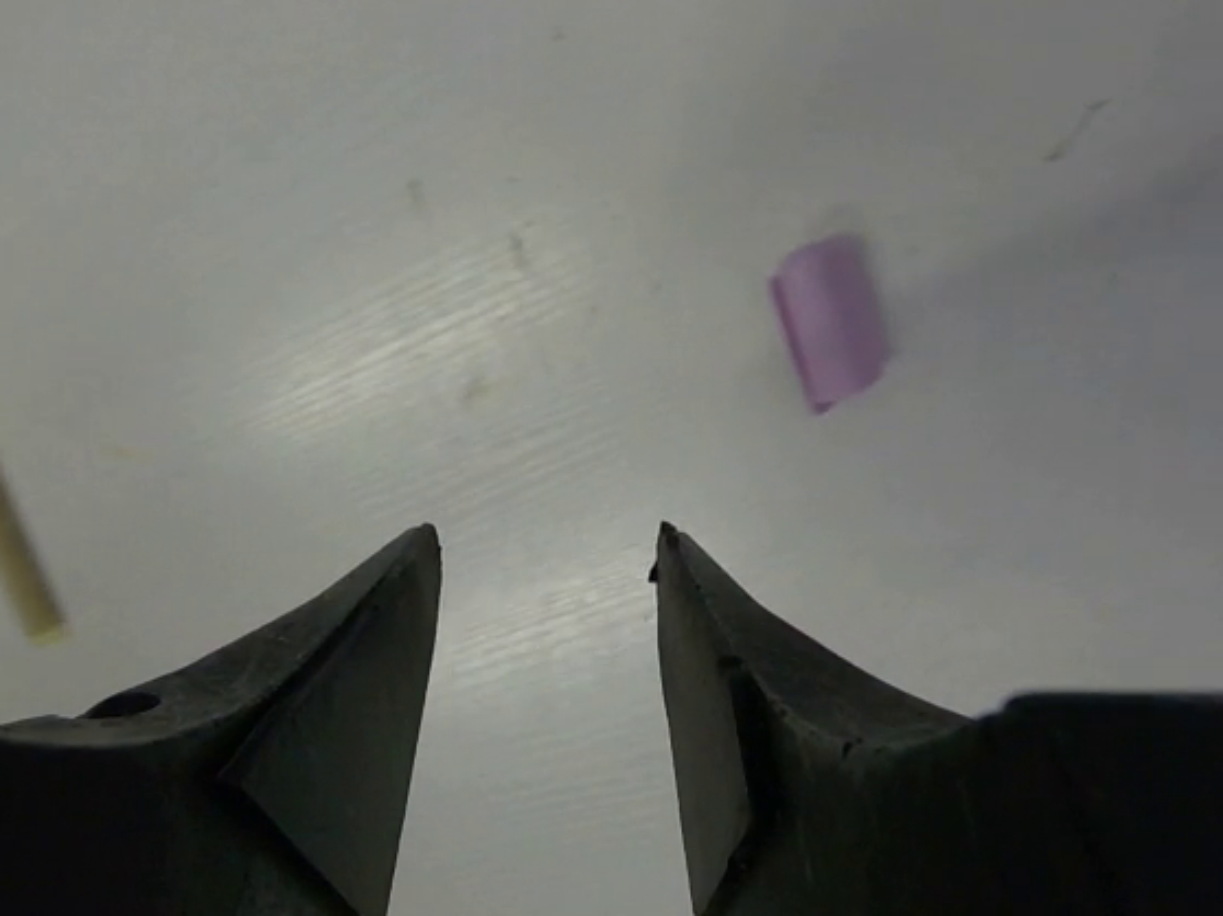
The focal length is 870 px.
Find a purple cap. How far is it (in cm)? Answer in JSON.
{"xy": [823, 283], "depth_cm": 23.4}
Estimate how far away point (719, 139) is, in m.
0.234
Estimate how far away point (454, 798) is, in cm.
31.8
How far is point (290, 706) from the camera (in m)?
0.077
